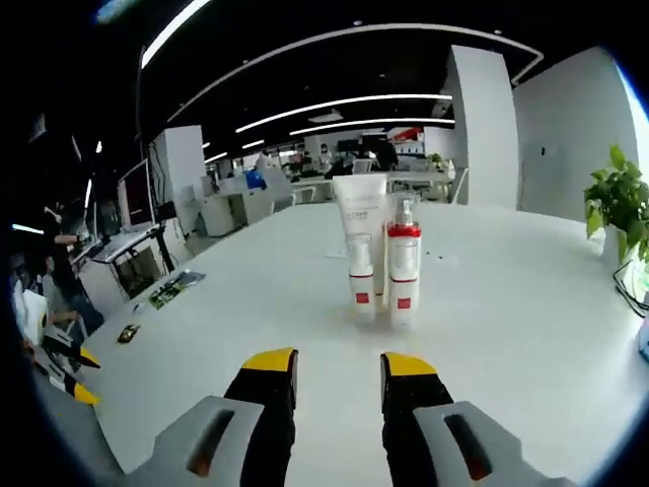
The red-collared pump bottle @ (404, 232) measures 1.4 inches across.
